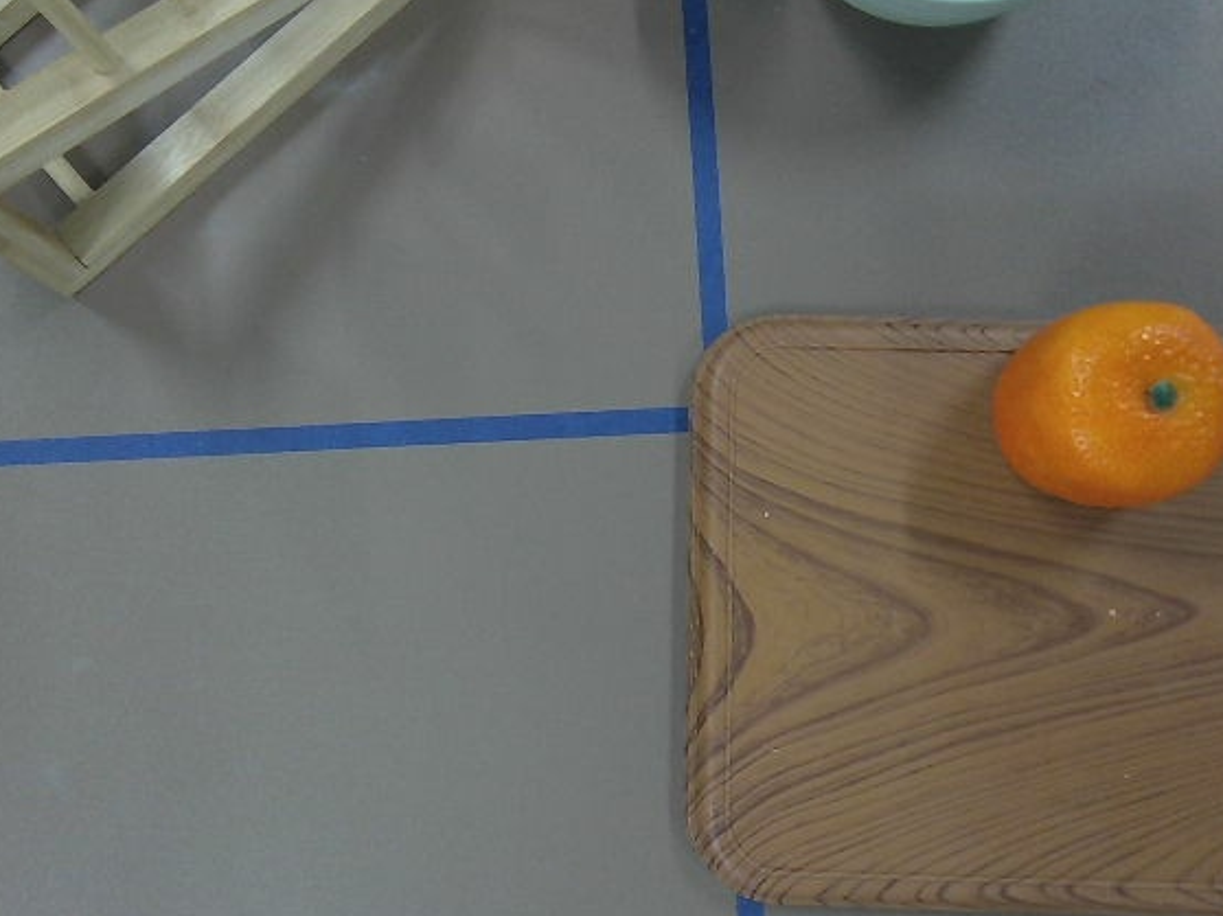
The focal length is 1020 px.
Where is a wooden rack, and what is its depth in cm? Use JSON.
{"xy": [132, 73], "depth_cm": 32.9}
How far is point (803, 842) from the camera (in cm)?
37.1
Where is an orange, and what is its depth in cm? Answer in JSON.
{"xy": [1118, 406], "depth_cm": 33.4}
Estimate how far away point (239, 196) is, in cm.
41.0
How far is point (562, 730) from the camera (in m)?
0.386
